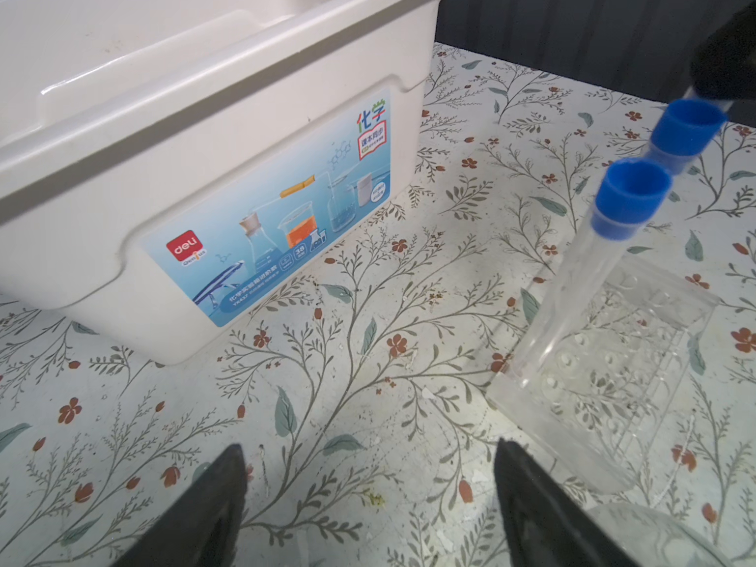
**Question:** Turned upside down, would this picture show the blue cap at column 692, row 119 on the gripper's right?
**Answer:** no

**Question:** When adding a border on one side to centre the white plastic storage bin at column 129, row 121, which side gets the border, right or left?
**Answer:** left

